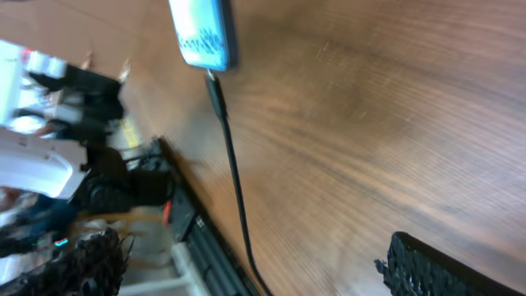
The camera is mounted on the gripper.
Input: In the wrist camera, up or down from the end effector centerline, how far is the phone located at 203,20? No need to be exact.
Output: It's 7 centimeters up.
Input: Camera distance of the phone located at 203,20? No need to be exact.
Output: I'd estimate 13 centimeters.
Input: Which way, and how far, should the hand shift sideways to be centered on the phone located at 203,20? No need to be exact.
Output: About 3 centimeters to the left.
